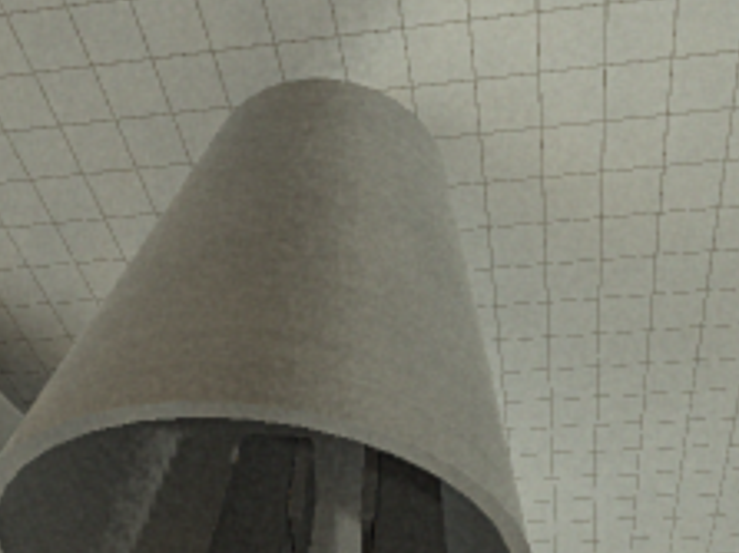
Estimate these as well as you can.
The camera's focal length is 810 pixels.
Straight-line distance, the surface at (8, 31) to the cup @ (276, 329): 4.5 in.
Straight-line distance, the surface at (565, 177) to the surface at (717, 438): 4.7 in.
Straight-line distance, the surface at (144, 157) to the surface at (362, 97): 2.3 in.
